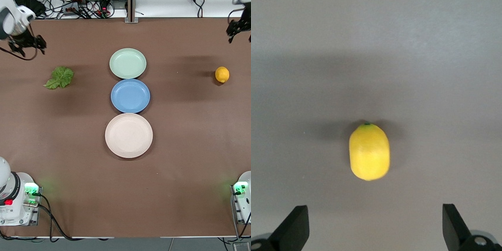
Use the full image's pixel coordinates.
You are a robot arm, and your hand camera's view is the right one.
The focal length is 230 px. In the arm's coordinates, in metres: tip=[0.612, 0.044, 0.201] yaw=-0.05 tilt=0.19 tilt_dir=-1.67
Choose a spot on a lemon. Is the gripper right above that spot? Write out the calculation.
Lemon: at (369, 150)
Spot straight below the gripper: (382, 130)
Gap right in the picture ≈ -0.018 m
Gap up in the picture ≈ -0.021 m
Picture right, in the arm's axes = (cos(yaw), sin(yaw)) = (cos(-0.05), sin(-0.05)) = (0.999, -0.050)
Picture up, in the arm's axes = (-sin(yaw), cos(yaw)) = (0.050, 0.999)
Move = gap right · picture right + gap up · picture up = -0.018 · (0.999, -0.050) + (-0.021) · (0.050, 0.999) = (-0.019, -0.020) m
Target = tip + move = (0.612, 0.044) + (-0.019, -0.020) = (0.593, 0.024) m
Length of the move = √((-0.019)² + (-0.020)²) = 0.028 m
Lined up (within 0.02 m)? 0.028 ≥ 0.02, so no
